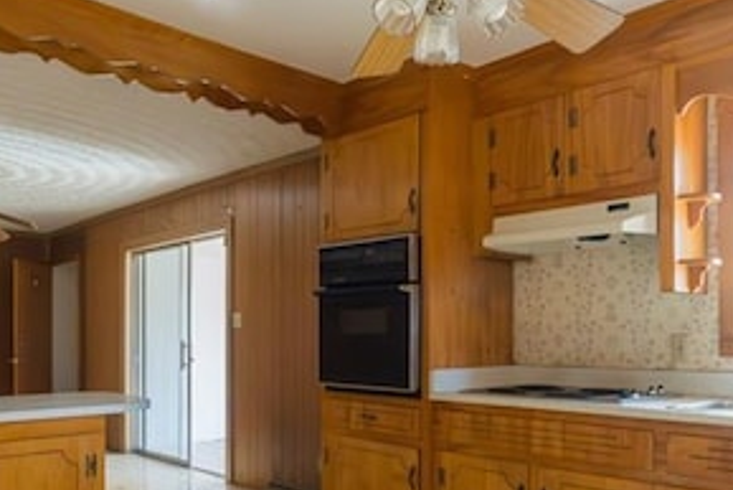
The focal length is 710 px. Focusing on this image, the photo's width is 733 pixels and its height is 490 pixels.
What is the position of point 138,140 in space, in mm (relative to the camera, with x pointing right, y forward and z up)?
(-1528, 4793, 673)

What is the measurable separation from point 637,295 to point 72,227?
6773 mm

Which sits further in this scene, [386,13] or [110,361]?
[110,361]

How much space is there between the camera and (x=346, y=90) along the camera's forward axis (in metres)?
3.86

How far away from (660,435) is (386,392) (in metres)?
1.36

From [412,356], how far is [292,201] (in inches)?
87.1

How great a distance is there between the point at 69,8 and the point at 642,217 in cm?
237

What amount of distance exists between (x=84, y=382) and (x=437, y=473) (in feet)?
19.2

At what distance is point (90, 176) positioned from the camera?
572 cm

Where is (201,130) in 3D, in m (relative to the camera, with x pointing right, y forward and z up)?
(-1.07, 4.66, 0.71)

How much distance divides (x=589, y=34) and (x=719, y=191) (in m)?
1.28

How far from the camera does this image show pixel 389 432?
11.5 feet

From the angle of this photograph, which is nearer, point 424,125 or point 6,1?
point 6,1

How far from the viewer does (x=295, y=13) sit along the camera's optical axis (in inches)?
119

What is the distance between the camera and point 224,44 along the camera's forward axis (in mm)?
3308

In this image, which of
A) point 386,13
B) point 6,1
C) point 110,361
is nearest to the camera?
point 386,13

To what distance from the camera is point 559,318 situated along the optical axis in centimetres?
358

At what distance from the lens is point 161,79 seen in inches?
123

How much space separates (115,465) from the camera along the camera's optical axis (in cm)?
630

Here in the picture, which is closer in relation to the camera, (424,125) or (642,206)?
(642,206)

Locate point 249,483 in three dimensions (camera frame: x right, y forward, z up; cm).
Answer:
(-92, 538, -188)

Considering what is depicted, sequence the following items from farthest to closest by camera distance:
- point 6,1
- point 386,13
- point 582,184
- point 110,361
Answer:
point 110,361, point 582,184, point 6,1, point 386,13

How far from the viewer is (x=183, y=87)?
10.6 ft
